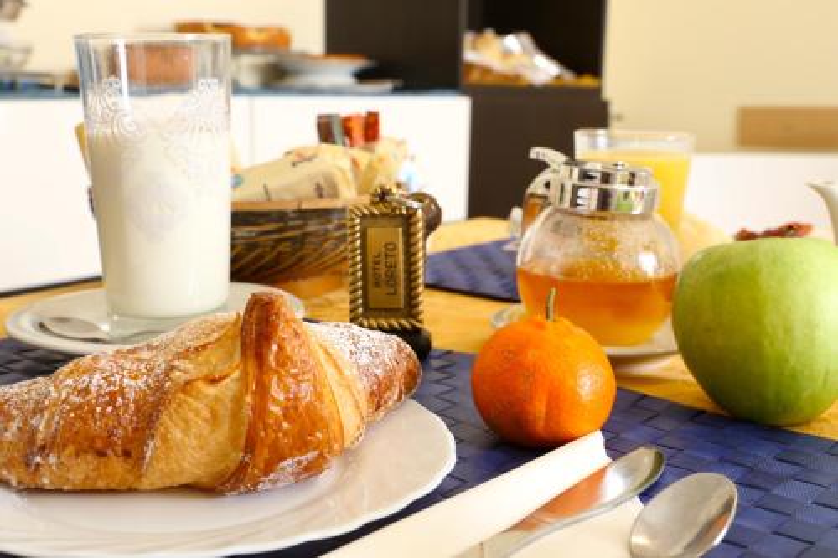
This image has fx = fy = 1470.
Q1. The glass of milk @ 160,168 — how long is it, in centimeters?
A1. 14.4 cm

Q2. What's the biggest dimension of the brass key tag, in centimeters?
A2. 9.2 cm

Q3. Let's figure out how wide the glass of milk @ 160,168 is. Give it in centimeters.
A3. 6.8 cm

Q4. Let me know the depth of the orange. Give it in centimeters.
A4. 65.4 cm

